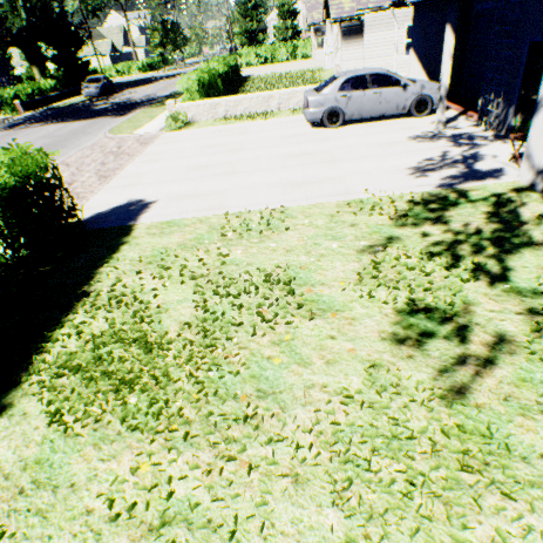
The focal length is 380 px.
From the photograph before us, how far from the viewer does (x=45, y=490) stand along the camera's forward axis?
3242 millimetres

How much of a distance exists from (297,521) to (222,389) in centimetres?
155

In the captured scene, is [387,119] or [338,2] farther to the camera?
[338,2]

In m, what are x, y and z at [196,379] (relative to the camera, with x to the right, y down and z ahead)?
(-0.84, 1.22, 4.15)

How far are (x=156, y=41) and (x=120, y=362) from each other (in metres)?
66.7

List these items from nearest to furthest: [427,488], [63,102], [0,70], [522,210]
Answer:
[427,488]
[522,210]
[63,102]
[0,70]

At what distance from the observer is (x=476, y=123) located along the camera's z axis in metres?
11.8

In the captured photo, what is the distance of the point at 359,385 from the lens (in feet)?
12.4

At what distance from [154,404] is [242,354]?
1101mm

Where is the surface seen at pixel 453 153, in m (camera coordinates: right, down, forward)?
(4.62, -2.98, 9.67)

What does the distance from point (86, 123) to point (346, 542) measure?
25455 mm

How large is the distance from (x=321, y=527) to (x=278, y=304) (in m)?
2.84

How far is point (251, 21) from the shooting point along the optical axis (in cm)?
5845

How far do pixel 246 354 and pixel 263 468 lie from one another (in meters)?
1.45

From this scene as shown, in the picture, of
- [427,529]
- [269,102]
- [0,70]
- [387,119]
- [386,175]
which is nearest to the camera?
[427,529]

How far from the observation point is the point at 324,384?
3860 mm

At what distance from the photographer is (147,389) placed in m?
4.05

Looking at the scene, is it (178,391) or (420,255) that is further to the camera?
(420,255)

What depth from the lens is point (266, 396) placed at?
381cm

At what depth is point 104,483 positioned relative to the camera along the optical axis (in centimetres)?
322

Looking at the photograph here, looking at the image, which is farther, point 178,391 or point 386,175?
point 386,175

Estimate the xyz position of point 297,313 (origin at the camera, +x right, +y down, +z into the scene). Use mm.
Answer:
(342, 570, 4930)

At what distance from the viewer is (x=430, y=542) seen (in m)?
2.48
